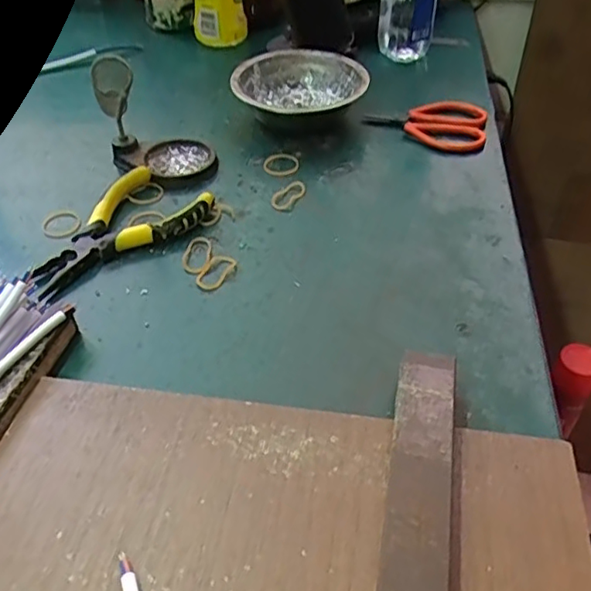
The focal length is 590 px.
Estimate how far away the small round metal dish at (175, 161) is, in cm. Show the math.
Opposite edges: (144, 161), (216, 155)
Physical size across the line of sight: about 6.5 cm
Size in pixels = sqrt((216 - 144)^2 + (161 - 155)^2) = 72 px
Depth = focal length * physical size / size in pixels = 590 * 6.5 / 72 = 53.3 cm
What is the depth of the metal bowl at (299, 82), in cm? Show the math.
Opposite edges: (229, 82), (370, 82)
Physical size across the line of sight: about 13.7 cm
Size in pixels = 370 - 229 = 141 px
Depth = focal length * physical size / size in pixels = 590 * 13.7 / 141 = 57.3 cm
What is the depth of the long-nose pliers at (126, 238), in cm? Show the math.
Opposite edges: (31, 285), (211, 193)
Physical size across the line of sight: about 15.6 cm
Size in pixels = sqrt((211 - 31)^2 + (285 - 193)^2) = 202 px
Depth = focal length * physical size / size in pixels = 590 * 15.6 / 202 = 45.6 cm
